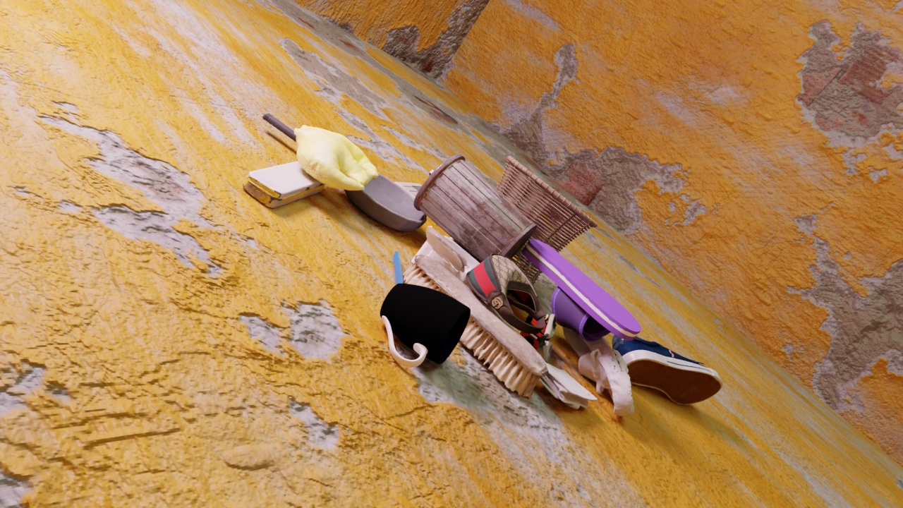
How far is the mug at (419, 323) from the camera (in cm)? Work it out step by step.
Edges: (383, 301), (460, 338)
Real span parallel to the image plane: about 11.0 cm
Span in pixels = sqrt((460 - 383)^2 + (338 - 301)^2) = 85 px
Focal length: about 650 px
Distance = focal length * real span / span in pixels = 650 * 11.0 / 85 = 84.1 cm
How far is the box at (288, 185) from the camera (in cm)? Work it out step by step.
Edges: (244, 188), (323, 185)
Real span parallel to the image plane: about 12.7 cm
Span in pixels = sqrt((323 - 244)^2 + (188 - 185)^2) = 79 px
Distance = focal length * real span / span in pixels = 650 * 12.7 / 79 = 104.5 cm
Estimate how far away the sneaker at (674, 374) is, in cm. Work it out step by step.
Edges: (612, 342), (720, 390)
Real span parallel to the image plane: about 24.6 cm
Span in pixels = sqrt((720 - 612)^2 + (390 - 342)^2) = 118 px
Distance = focal length * real span / span in pixels = 650 * 24.6 / 118 = 135.5 cm
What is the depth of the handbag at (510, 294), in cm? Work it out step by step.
Edges: (480, 262), (541, 331)
Real span parallel to the image plane: about 14.7 cm
Span in pixels = sqrt((541 - 480)^2 + (331 - 262)^2) = 92 px
Distance = focal length * real span / span in pixels = 650 * 14.7 / 92 = 103.9 cm
